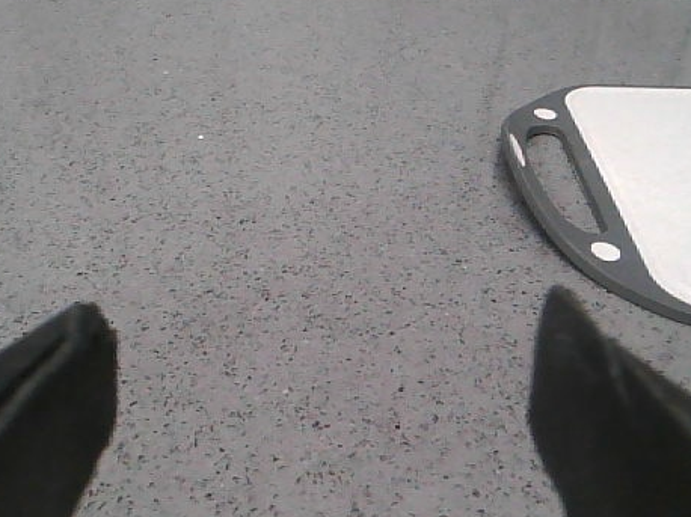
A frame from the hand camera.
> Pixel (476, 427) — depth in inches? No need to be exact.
Roughly 12 in
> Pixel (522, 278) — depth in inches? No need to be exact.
Roughly 15 in
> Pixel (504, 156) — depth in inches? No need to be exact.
Roughly 19 in
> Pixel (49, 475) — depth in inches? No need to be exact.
Roughly 4 in
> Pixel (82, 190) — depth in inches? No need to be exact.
Roughly 17 in
